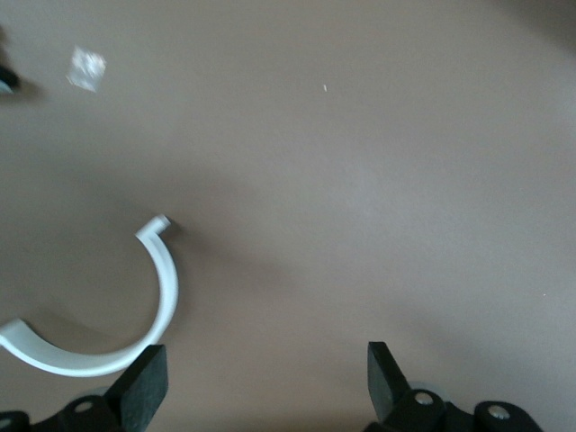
Tell me the distance from the camera to the spot at pixel x=50, y=47. Measure in centimetres. Round it. 30 cm
Tell me the distance from the camera to the spot at pixel x=249, y=410. Measure in centimetres. Round it. 36 cm
Depth-wise, which is further back, the spot at pixel x=301, y=216 or the spot at pixel x=378, y=382? The spot at pixel x=301, y=216
Please report the distance between the lens and the spot at pixel x=328, y=290. Measure in centimetres. Round it. 35 cm
what is distance between the spot at pixel x=328, y=290 and the spot at pixel x=378, y=382
Measure in centimetres. Round it. 22 cm
At what distance from the camera does the spot at pixel x=353, y=234 appear? Measure in centimetres. Round it. 35 cm
what depth is the spot at pixel x=485, y=341 at
Measure in centimetres. Round it. 38 cm
